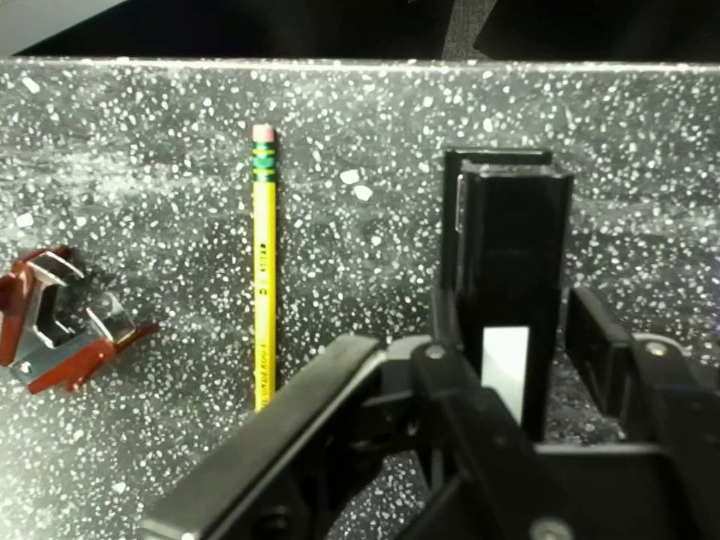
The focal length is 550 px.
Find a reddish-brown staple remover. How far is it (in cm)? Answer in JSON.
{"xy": [51, 353], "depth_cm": 19.8}
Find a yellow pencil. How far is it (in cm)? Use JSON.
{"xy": [264, 133], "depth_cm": 19.2}
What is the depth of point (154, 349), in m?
0.213
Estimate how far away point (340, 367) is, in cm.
11.9
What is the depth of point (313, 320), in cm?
21.0
